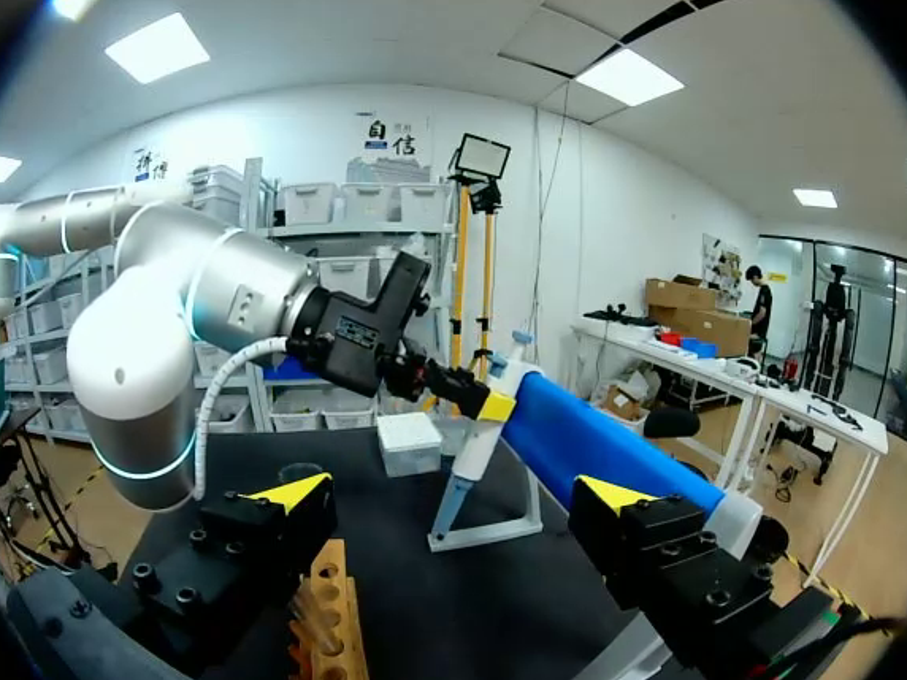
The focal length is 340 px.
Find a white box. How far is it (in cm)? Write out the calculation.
Location: (408, 436)
Opposite edges: (380, 447), (440, 441)
Apparent span = sqrt((440 - 380)^2 + (447 - 441)^2) = 60 px
Physical span ≈ 10.6 cm
Distance = focal length * physical span / apparent span = 340 * 10.6 / 60 = 60.1 cm
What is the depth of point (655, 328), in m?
1.955
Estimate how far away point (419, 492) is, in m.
0.530
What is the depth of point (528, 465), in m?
0.258
